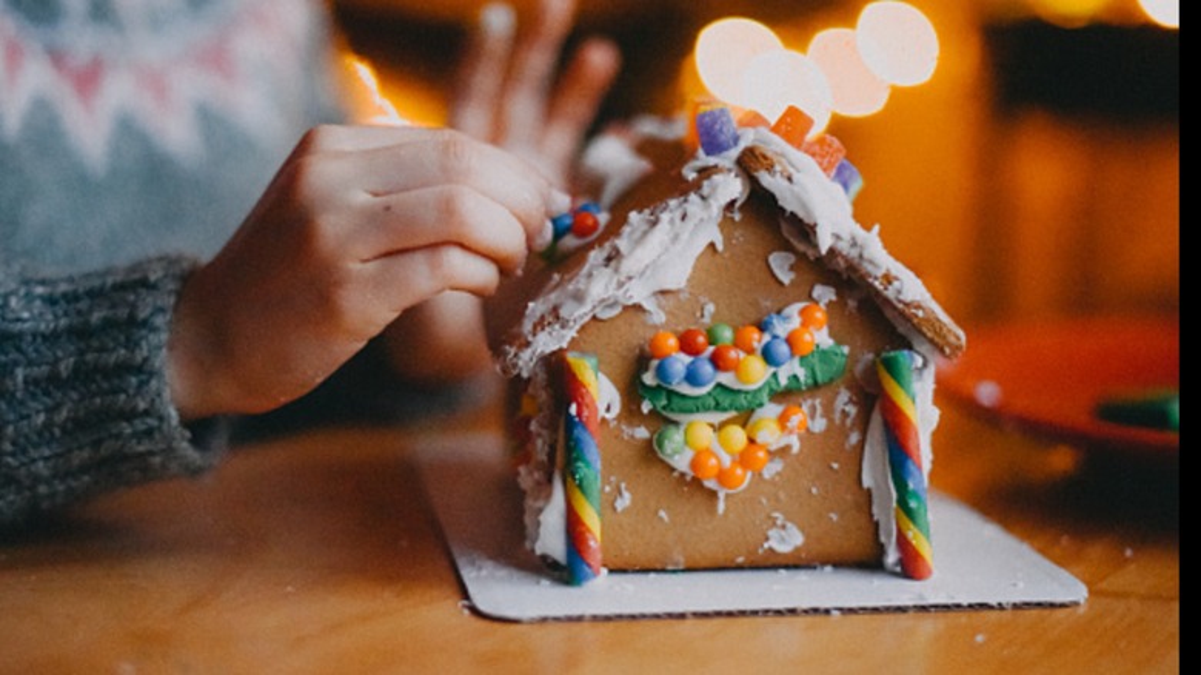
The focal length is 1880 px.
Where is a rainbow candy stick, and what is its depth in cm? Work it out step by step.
Pixel: (582, 469)
Edges: (576, 352), (582, 583)
Size in the image = √((582 - 576)² + (583 - 352)²) = 231 px
Actual size ≈ 7.0 cm
Distance from the camera = focal length × actual size / size in the image = 1880 × 7.0 / 231 = 57.0 cm
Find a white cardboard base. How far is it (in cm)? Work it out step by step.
Pixel: (724, 592)
Edges: (447, 541), (1084, 592)
Size in the image = √((1084 - 447)² + (592 - 541)²) = 639 px
Actual size ≈ 19.6 cm
Distance from the camera = focal length × actual size / size in the image = 1880 × 19.6 / 639 = 57.7 cm
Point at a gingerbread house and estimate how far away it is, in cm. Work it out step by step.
Pixel: (719, 362)
Edges: (636, 122), (798, 566)
Size in the image = √((798 - 636)² + (566 - 122)²) = 473 px
Actual size ≈ 14.6 cm
Distance from the camera = focal length × actual size / size in the image = 1880 × 14.6 / 473 = 58.0 cm
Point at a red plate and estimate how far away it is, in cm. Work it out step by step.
Pixel: (1070, 378)
Edges: (941, 375), (1178, 381)
Size in the image = √((1178 - 941)² + (381 - 375)²) = 237 px
Actual size ≈ 10.2 cm
Distance from the camera = focal length × actual size / size in the image = 1880 × 10.2 / 237 = 80.9 cm
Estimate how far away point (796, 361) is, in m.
0.581
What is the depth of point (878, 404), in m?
0.587
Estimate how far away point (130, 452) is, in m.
0.603
